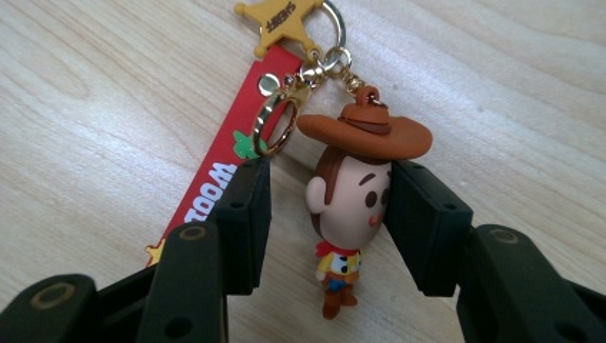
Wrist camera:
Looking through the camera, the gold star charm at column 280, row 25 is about 0.11 m away.
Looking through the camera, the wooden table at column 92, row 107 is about 0.11 m away.
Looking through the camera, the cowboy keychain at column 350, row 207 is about 0.08 m away.
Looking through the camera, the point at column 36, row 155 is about 0.11 m away.
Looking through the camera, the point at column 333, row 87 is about 0.11 m away.
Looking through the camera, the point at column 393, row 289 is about 0.12 m away.
